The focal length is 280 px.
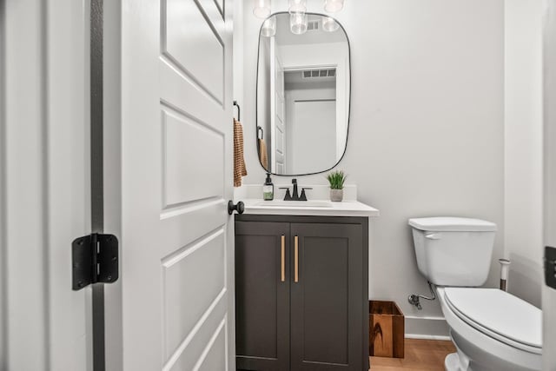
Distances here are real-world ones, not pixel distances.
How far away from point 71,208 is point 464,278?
1.88 metres

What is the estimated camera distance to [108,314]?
50cm

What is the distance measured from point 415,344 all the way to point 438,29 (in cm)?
205

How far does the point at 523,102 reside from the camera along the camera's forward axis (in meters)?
1.66

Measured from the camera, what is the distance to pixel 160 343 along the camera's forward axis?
0.63 metres

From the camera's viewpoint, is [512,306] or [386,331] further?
[386,331]

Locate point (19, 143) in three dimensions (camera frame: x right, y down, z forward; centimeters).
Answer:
(-37, -6, 40)

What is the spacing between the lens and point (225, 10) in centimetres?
113

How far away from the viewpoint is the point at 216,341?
39.8 inches

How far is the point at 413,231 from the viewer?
180 cm

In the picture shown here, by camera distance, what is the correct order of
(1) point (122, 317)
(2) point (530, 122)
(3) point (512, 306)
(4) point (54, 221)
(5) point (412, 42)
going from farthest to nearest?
(5) point (412, 42) > (2) point (530, 122) > (3) point (512, 306) > (1) point (122, 317) > (4) point (54, 221)

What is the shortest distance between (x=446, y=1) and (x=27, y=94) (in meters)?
2.33

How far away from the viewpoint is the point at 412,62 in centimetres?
189

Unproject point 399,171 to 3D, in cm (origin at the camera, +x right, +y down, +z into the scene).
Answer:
(82, -9, 191)

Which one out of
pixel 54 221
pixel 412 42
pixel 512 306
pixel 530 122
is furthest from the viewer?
pixel 412 42

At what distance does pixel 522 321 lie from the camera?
114 cm

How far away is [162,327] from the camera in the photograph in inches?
25.7

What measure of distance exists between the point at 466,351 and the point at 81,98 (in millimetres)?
1641

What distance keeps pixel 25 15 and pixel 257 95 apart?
1.70 metres

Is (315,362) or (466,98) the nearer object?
(315,362)

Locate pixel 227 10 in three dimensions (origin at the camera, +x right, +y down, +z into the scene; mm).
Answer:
(-207, -710, 1149)

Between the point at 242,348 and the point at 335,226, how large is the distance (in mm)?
787

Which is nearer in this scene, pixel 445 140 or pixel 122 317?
pixel 122 317
